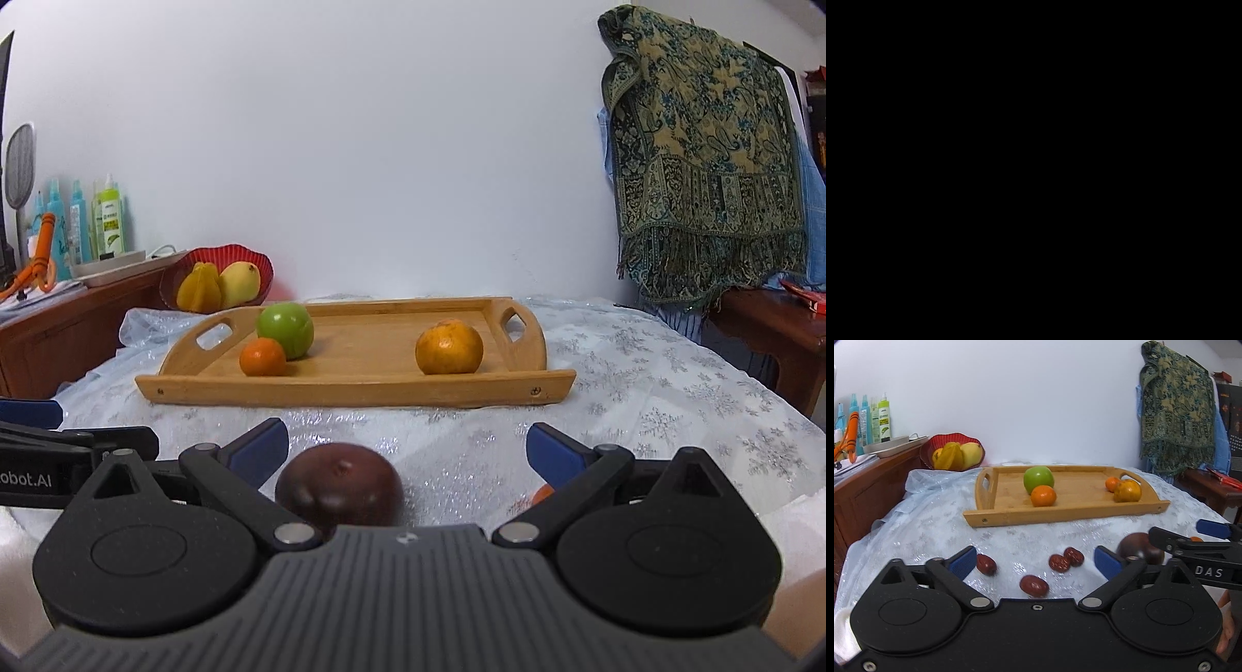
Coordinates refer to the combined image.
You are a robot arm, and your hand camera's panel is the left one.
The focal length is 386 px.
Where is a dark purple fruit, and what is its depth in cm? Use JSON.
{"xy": [338, 489], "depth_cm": 16.2}
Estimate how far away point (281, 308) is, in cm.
36.4
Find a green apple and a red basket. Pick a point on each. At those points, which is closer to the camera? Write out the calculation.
Green apple: at (286, 322), depth: about 35.6 cm
Red basket: at (234, 253), depth: about 70.6 cm
Compare the depths: 35.6 < 70.6
Closer to the camera: green apple
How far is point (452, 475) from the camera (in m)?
0.22
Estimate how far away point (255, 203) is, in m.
0.74
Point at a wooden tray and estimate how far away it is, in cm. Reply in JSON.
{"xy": [361, 390], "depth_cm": 27.9}
